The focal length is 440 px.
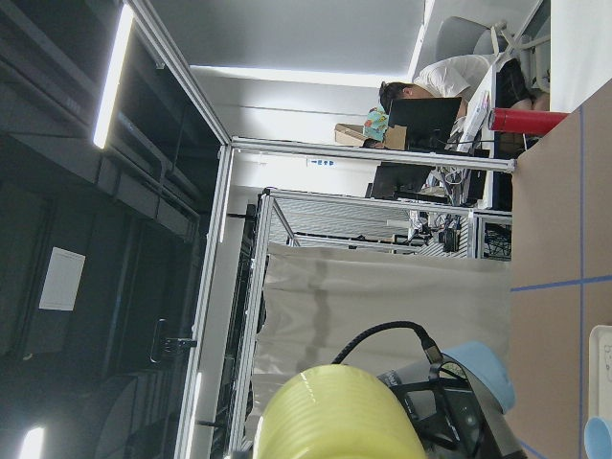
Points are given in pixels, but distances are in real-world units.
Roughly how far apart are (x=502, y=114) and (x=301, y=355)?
1234 millimetres

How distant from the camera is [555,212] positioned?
1073 millimetres

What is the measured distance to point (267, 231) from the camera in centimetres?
205.8

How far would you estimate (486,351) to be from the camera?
1.355 ft

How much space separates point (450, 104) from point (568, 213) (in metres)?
1.22

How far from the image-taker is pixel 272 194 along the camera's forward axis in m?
2.12

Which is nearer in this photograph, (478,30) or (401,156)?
(401,156)

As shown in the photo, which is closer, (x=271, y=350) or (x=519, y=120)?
(x=519, y=120)

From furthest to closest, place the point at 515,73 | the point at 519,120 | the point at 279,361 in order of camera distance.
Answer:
the point at 515,73 > the point at 279,361 > the point at 519,120

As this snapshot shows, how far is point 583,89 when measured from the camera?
46.99 inches

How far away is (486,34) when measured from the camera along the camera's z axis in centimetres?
270.4

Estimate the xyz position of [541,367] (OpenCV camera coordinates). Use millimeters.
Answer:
(571, 335, 1070)

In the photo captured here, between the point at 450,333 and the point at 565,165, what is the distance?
1.00 meters

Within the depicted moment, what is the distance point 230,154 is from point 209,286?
1.402 feet

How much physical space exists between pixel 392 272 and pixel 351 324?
28.5 cm

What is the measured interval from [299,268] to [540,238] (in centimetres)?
106.0

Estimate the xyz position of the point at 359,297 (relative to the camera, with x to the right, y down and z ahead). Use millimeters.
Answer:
(234, 296, 1929)

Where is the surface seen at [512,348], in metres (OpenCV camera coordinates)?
(0.588, 0.338, 1.256)

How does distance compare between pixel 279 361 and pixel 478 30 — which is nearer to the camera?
pixel 279 361

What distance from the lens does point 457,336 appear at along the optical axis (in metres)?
1.85

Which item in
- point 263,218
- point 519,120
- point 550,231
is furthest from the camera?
point 263,218

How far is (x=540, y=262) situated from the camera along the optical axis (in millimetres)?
1132

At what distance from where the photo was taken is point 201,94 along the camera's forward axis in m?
1.13
